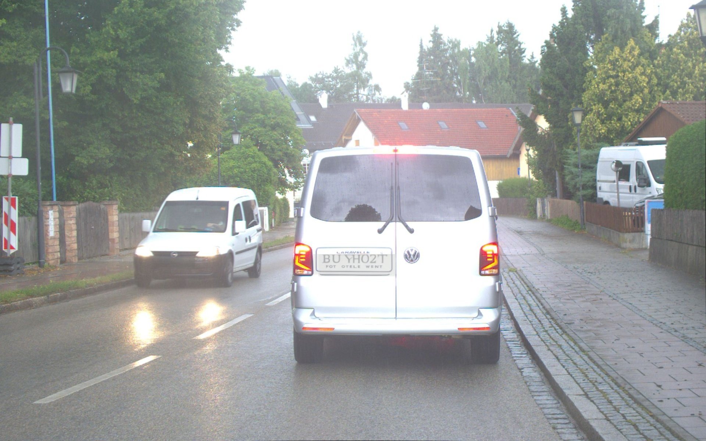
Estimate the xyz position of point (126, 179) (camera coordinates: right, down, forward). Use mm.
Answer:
(-6012, -977, 33792)

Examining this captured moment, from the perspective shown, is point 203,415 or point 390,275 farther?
point 390,275

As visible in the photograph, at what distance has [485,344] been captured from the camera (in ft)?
34.4

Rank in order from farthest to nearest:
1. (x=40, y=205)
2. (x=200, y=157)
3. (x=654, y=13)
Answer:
(x=654, y=13) > (x=200, y=157) > (x=40, y=205)

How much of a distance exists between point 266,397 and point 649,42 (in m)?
39.2

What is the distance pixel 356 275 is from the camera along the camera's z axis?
10.5 m

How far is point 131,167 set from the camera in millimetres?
34444

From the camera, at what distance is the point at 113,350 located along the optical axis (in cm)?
1303

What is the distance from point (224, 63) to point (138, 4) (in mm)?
6551

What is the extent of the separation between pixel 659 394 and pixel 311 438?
265 centimetres

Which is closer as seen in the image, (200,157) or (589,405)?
(589,405)

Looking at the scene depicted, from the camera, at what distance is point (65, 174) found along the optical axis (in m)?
33.0

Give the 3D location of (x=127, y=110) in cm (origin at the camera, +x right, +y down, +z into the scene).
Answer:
(-592, -279, 3338)

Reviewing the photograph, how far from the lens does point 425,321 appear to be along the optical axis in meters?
10.5

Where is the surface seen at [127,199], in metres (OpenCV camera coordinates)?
(-6.06, -0.44, 34.13)

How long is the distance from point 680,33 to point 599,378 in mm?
39002

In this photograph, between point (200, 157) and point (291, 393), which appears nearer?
point (291, 393)

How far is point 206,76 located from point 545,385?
2723 cm

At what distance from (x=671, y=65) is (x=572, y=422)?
39.1m

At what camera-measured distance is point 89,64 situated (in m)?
31.5

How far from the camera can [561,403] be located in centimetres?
979

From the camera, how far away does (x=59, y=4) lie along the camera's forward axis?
97.2 feet

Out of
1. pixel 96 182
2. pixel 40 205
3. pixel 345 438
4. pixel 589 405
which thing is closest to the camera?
pixel 345 438
